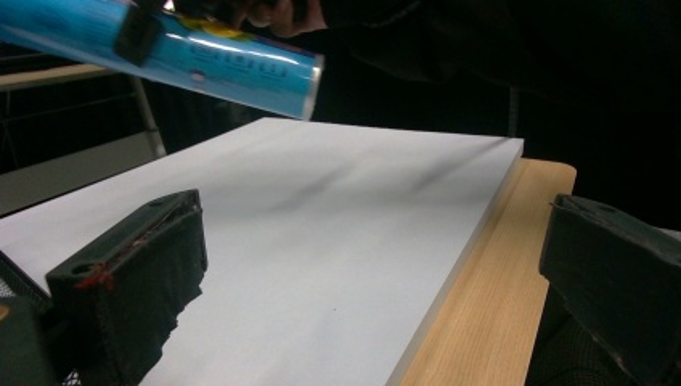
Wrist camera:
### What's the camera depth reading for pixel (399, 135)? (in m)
0.554

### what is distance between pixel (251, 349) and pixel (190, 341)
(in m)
0.043

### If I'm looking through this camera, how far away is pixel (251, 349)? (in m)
0.215

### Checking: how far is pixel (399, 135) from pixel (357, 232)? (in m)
0.276

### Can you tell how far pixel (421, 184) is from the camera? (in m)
0.396

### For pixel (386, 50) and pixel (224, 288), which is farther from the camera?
pixel (386, 50)

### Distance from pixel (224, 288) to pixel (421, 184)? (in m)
0.237

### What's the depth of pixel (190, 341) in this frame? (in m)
0.224

